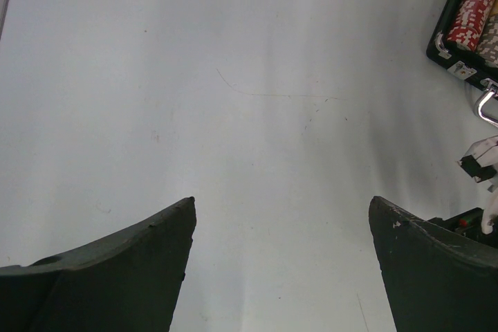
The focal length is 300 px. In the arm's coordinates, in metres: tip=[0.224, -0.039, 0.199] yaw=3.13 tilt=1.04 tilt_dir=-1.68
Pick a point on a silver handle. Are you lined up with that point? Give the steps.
Silver handle: at (494, 90)
Where the gripper would land if lowered vertically: (255, 210)
Gap right in the image ≈ 0.309 m
Gap up in the image ≈ 0.156 m
Image right, in the arm's axes = (cos(yaw), sin(yaw)) = (cos(3.13), sin(3.13)) = (-1.000, 0.012)
Image up, in the arm's axes = (-sin(yaw), cos(yaw)) = (-0.012, -1.000)
Move = gap right × image right + gap up × image up = 0.309 × (-1.000, 0.012) + 0.156 × (-0.012, -1.000) = (-0.311, -0.152) m
Target = tip + move = (0.224, -0.039) + (-0.311, -0.152) = (-0.087, -0.191) m
Distance to move = √((-0.311)² + (-0.152)²) = 0.346 m
Lined up (within 0.02 m)? 0.346 ≥ 0.02, so no
